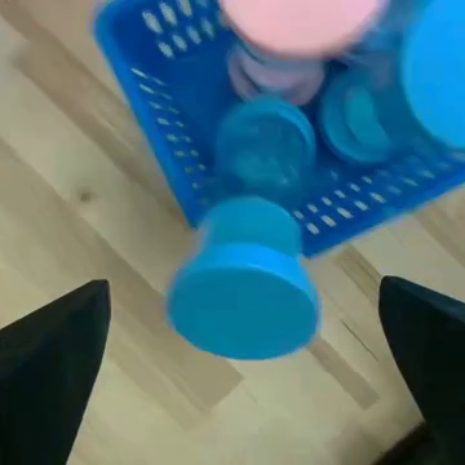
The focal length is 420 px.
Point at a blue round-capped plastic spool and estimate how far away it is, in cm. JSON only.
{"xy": [244, 304], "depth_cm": 10.0}
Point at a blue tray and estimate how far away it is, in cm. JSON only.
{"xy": [167, 39], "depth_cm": 18.0}
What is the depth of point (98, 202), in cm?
21.3
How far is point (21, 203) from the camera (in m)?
0.215
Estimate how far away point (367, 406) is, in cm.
21.9
